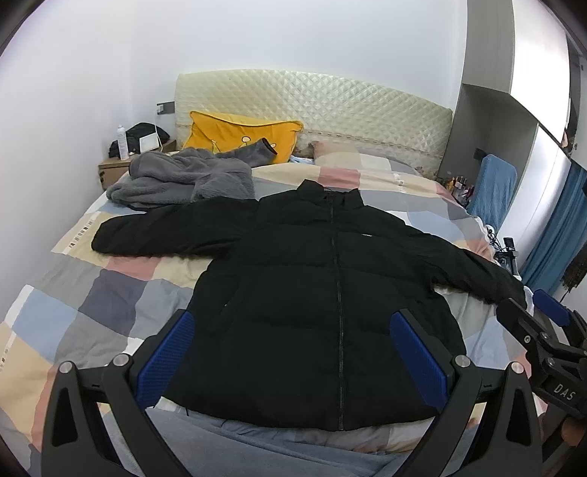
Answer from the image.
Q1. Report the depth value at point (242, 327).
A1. Looks like 36.1 centimetres.

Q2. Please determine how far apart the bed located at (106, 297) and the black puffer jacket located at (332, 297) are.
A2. Around 51.5 centimetres, point to point.

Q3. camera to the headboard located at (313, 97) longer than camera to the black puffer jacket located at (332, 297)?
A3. Yes

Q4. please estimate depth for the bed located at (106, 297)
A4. 40.0 centimetres, roughly.

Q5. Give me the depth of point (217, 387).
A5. It's about 26.7 centimetres away.

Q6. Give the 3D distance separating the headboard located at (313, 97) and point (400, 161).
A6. 61.7 centimetres

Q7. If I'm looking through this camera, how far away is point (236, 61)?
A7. Close to 106.4 centimetres.

